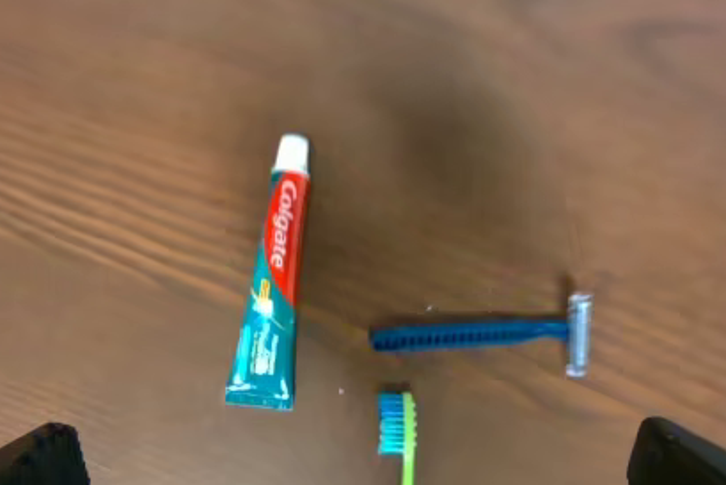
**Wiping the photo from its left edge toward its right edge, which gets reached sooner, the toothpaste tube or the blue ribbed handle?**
the toothpaste tube

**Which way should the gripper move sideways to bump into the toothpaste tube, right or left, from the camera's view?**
left

